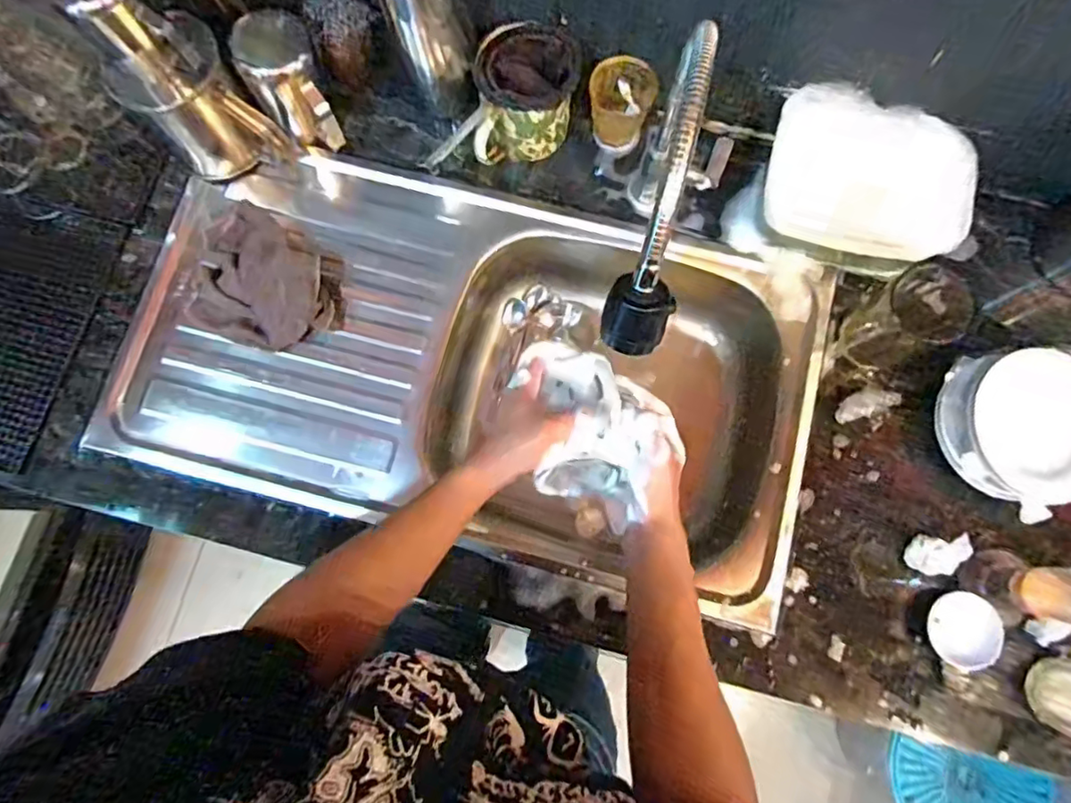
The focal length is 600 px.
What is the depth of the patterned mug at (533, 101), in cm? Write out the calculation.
Edge pixels: (527, 21), (527, 162)
Physical size ≈ 15.5 cm
Apparent size = 162 − 21 = 141 px
Distance = focal length × physical size ÷ apparent size = 600 × 15.5 ÷ 141 = 66.0 cm
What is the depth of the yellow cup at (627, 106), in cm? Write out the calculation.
Edge pixels: (620, 54), (620, 156)
Physical size ≈ 11.5 cm
Apparent size = 156 − 54 = 102 px
Distance = focal length × physical size ÷ apparent size = 600 × 11.5 ÷ 102 = 67.6 cm
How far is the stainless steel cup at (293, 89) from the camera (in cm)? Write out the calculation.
Edge pixels: (259, 9), (307, 146)
Physical size ≈ 15.9 cm
Apparent size = √((307 − 259)² + (146 − 9)²) = 145 px
Distance = focal length × physical size ÷ apparent size = 600 × 15.9 ÷ 145 = 65.8 cm
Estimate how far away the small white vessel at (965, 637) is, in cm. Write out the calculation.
Edge pixels: (964, 590), (964, 673)
Physical size ≈ 8.1 cm
Apparent size = 673 − 590 = 83 px
Distance = focal length × physical size ÷ apparent size = 600 × 8.1 ÷ 83 = 58.6 cm
